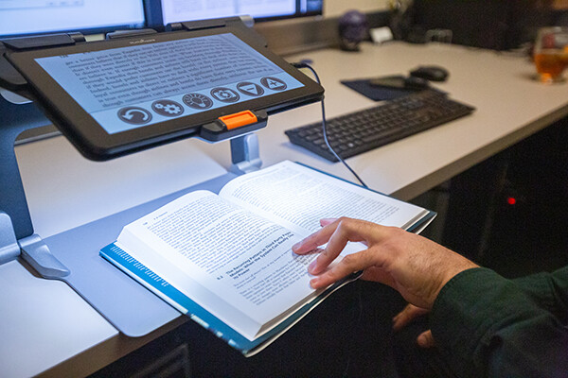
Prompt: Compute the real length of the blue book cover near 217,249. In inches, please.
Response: Estimated 13.6 inches.

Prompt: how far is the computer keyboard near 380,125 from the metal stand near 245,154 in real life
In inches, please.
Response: I get 9.7 inches.

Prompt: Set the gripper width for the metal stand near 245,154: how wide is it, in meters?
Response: Around 0.040 meters, I'd say.

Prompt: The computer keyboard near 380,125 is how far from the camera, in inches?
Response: Looks like 43.5 inches.

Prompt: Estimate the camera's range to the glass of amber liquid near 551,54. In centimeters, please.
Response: 138.7 centimeters, roughly.

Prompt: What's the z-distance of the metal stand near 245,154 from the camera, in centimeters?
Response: The camera is 97.8 centimeters from the metal stand near 245,154.

